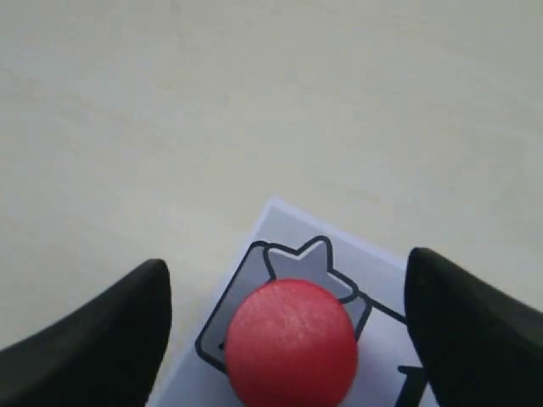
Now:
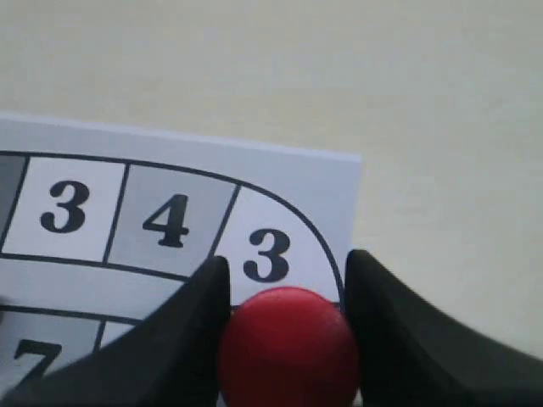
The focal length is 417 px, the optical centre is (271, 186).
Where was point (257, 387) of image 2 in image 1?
out of view
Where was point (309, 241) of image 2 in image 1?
out of view
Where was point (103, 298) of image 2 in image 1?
out of view
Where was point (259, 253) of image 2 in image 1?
out of view
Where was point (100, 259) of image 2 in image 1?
out of view
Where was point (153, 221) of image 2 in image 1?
out of view
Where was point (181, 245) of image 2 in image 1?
out of view
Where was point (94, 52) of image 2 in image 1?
out of view
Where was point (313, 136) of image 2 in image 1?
out of view
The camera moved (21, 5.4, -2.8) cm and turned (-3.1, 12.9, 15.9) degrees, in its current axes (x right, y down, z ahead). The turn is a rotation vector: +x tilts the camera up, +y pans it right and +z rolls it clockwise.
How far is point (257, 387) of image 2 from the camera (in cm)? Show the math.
Match in image 1: out of view, so can't triangulate
Depth ≈ 9.8 cm
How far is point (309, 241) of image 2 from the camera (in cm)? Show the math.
Match in image 1: out of view, so can't triangulate
Depth ≈ 17.9 cm
